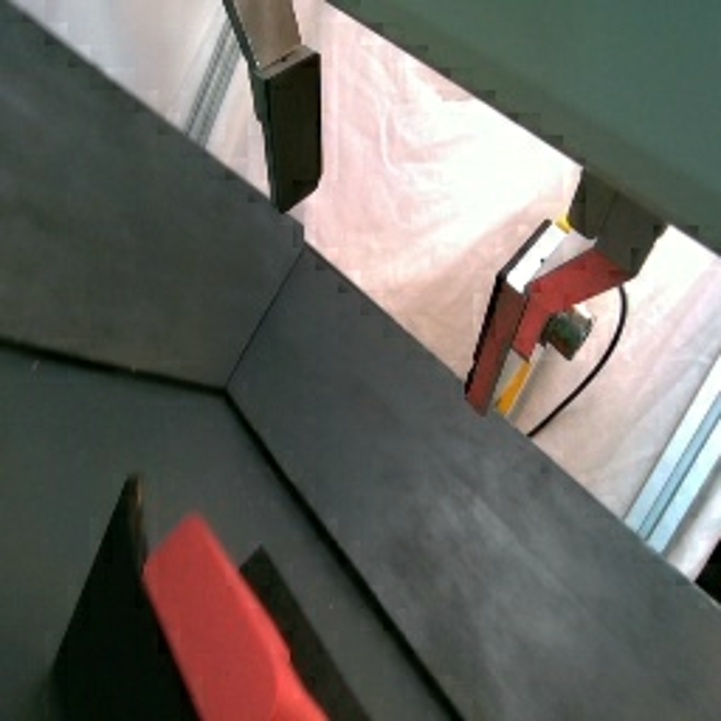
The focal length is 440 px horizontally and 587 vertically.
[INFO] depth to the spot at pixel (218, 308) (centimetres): 48
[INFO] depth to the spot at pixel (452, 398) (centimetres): 47
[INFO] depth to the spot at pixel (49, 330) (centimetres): 34
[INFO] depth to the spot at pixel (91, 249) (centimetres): 37
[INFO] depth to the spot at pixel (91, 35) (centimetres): 83
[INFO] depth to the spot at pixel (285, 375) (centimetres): 49
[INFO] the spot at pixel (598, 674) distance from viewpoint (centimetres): 32
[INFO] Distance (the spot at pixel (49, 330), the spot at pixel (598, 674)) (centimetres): 46
